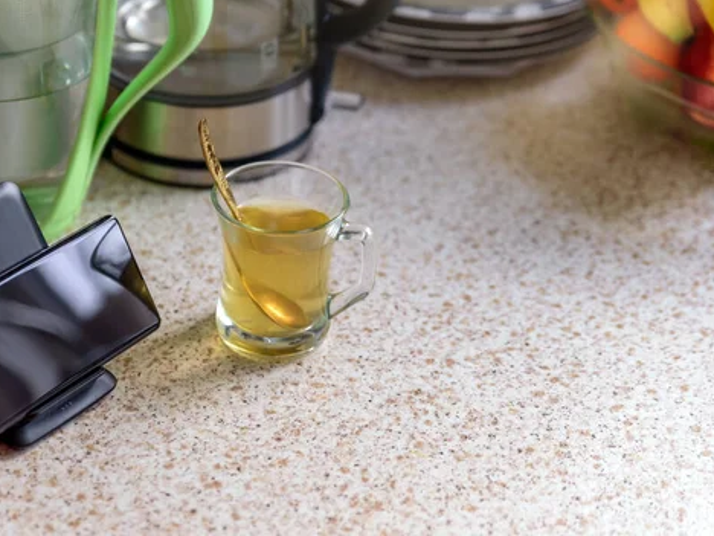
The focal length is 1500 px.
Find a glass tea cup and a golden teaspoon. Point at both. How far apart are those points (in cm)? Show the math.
Glass tea cup: at (284, 258), depth ≈ 86.5 cm
Golden teaspoon: at (254, 289), depth ≈ 88.3 cm
Offset in the image plane ≈ 2.5 cm
Depth offset = 88.3 − 86.5 = 1.8 cm
Total distance = √(offset in the image plane² + depth offset²) = √(2.5² + 1.8²) = 3.1 cm
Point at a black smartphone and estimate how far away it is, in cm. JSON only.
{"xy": [29, 333], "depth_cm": 81.5}
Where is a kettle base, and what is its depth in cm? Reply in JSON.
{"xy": [231, 132], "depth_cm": 102.1}
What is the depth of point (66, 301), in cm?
82.8
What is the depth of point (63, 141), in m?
0.971
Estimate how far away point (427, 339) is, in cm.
92.3
